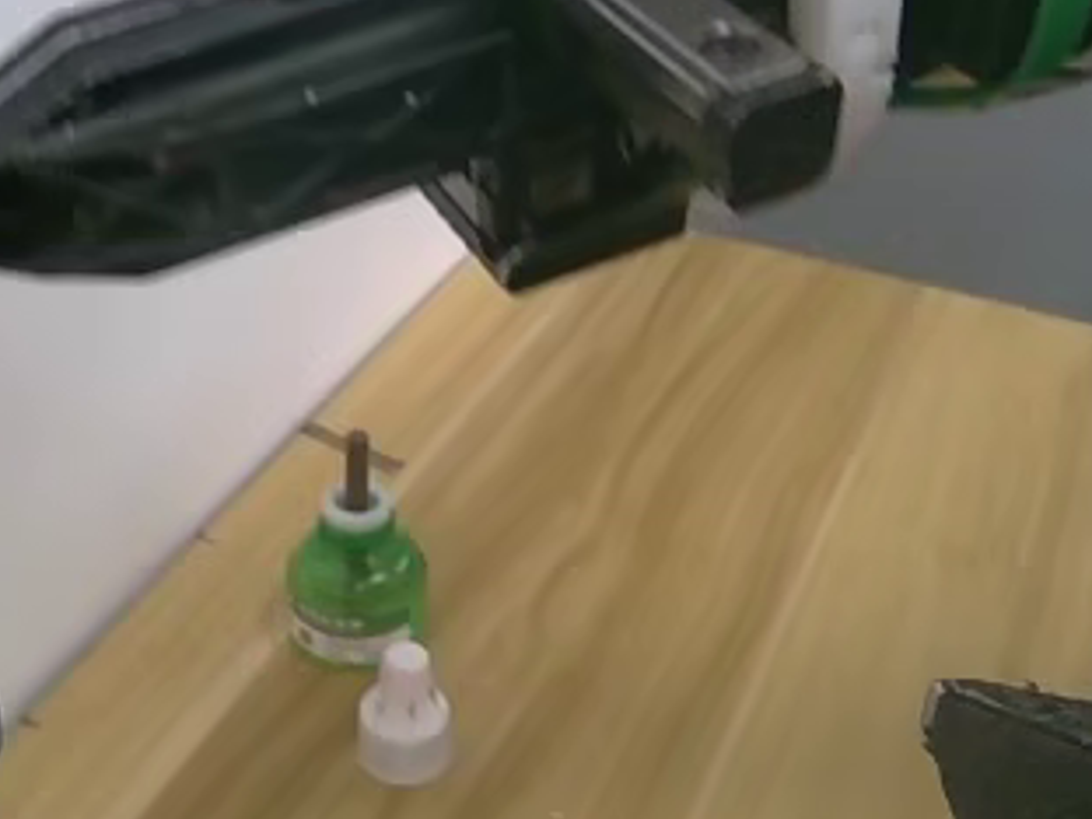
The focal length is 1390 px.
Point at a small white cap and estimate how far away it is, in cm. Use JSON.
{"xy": [397, 715], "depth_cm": 39.2}
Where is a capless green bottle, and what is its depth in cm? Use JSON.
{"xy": [344, 582], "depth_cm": 42.2}
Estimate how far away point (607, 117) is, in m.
0.170
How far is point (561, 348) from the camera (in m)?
0.564
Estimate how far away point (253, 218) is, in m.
0.164
